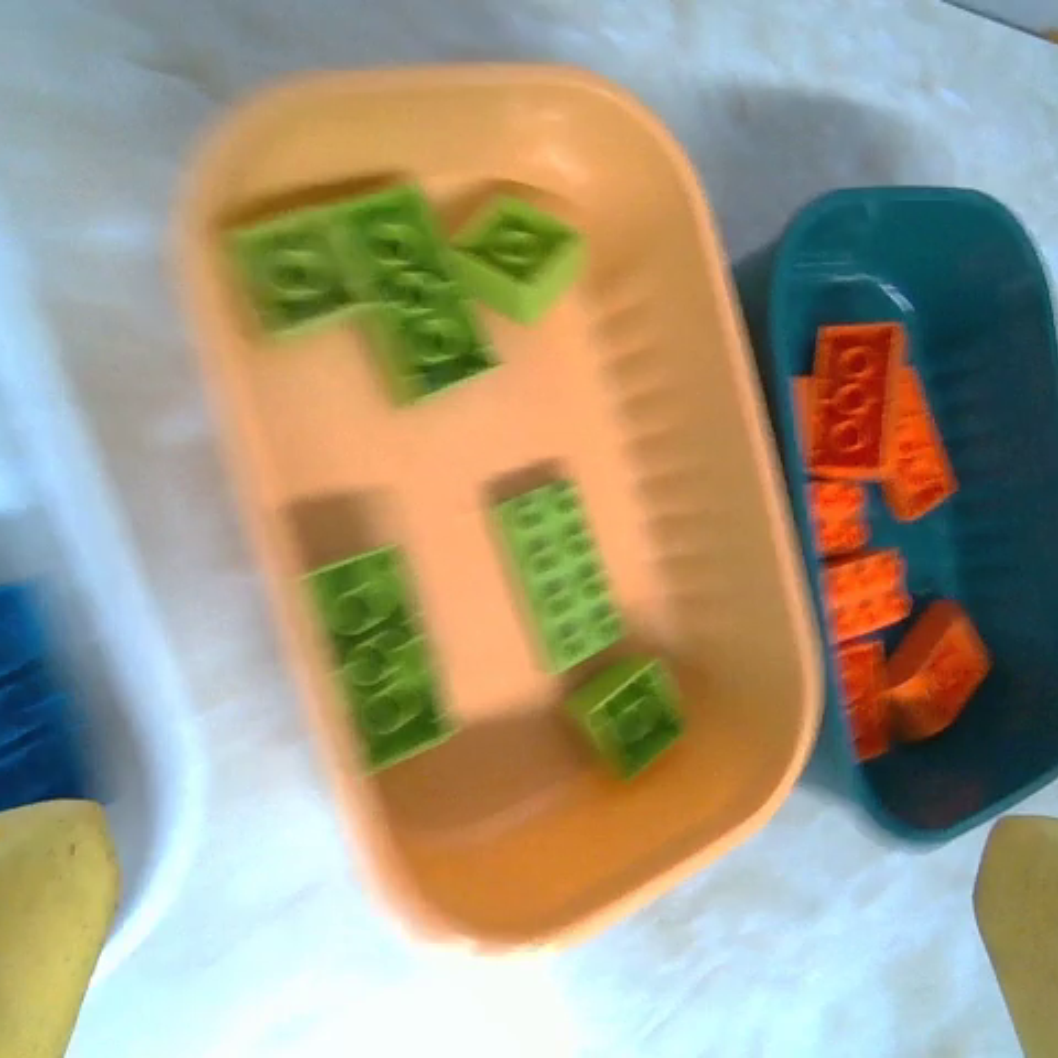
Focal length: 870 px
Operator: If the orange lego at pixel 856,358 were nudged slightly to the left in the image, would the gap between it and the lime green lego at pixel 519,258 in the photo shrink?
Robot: yes
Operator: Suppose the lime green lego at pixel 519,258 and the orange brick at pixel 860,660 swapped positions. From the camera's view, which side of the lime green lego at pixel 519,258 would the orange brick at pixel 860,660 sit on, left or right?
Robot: left
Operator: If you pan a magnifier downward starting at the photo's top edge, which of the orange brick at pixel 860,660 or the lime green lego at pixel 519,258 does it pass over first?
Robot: the lime green lego
